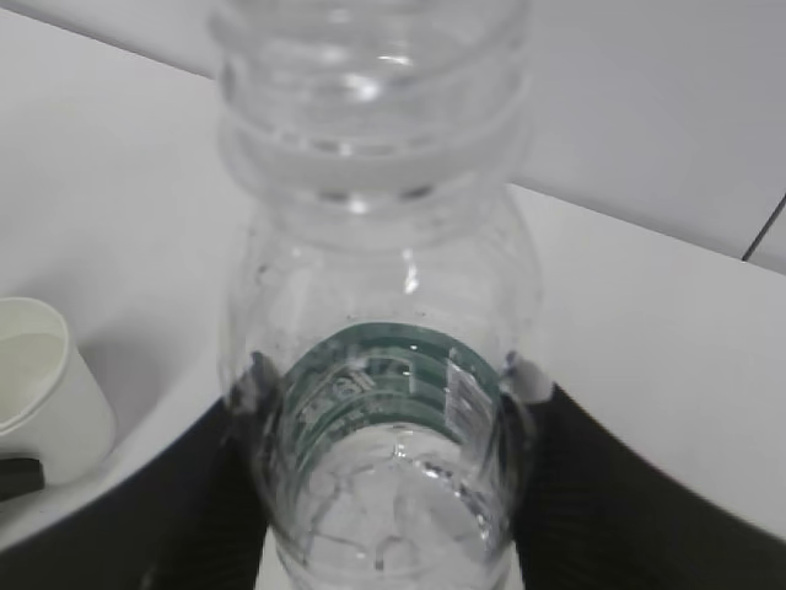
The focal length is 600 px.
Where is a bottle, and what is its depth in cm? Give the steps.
Location: (348, 175)
Endpoints: (228, 298), (540, 290)
Size in pixels = √((540 − 228)² + (298 − 290)²) = 312 px
True size ≈ 20.7 cm
Distance = focal length × true size ÷ size in pixels = 600 × 20.7 ÷ 312 = 39.8 cm
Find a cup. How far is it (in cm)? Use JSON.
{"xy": [55, 412], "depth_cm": 27.7}
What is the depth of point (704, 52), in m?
0.343
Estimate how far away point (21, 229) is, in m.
0.450
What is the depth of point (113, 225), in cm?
45.0
